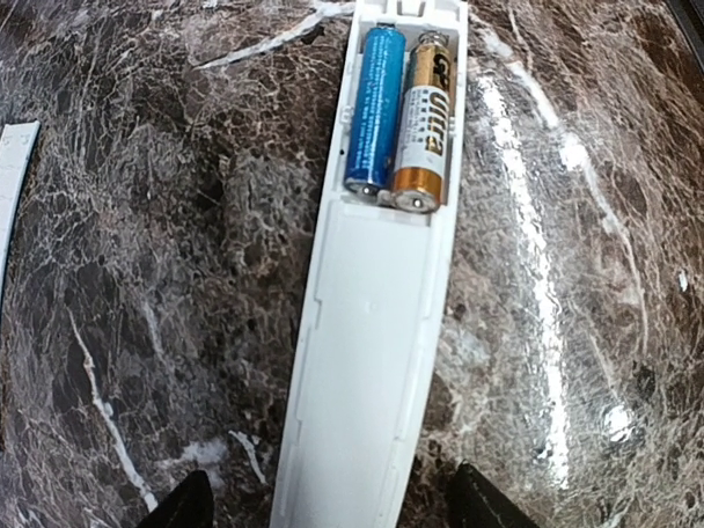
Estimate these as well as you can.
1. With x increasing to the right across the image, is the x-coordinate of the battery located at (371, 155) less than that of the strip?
no
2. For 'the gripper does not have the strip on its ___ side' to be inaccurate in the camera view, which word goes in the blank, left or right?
left
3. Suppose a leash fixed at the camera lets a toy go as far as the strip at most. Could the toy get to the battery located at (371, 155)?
yes
